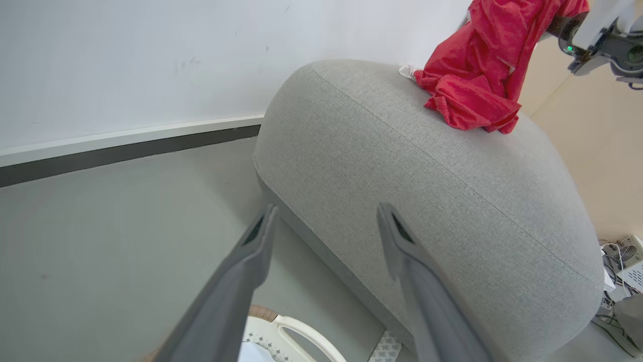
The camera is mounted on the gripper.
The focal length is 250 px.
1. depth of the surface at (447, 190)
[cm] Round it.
30
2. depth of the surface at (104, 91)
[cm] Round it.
41
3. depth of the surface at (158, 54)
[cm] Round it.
43
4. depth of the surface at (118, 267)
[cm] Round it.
37
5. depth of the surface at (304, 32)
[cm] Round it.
64
